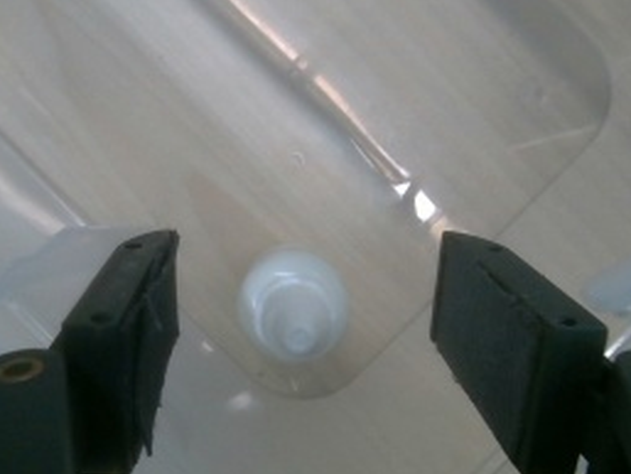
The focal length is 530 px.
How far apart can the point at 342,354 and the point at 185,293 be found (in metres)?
0.063

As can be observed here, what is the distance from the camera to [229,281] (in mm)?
195

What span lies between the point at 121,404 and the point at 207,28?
157 mm

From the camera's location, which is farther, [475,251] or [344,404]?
[344,404]

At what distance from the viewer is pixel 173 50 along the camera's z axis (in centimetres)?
19.0

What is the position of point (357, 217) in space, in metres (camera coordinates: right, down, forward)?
(0.015, -0.007, 0.201)

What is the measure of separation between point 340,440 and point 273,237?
0.082m

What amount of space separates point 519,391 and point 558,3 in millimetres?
177

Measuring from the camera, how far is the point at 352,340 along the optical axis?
0.665ft

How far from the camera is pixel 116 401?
69 mm

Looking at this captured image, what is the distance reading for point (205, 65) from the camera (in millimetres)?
191

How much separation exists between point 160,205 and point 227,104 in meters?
0.044

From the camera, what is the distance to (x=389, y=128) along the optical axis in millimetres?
200

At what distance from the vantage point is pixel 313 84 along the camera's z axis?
19.6 centimetres

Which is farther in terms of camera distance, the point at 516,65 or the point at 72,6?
the point at 516,65

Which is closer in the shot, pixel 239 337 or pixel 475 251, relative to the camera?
pixel 475 251

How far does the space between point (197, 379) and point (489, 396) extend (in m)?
0.133

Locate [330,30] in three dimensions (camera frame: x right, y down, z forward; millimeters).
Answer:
(5, -75, 196)

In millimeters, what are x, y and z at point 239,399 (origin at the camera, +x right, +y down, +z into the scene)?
(-29, 61, 198)

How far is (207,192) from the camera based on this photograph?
7.61 inches

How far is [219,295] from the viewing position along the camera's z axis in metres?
0.195
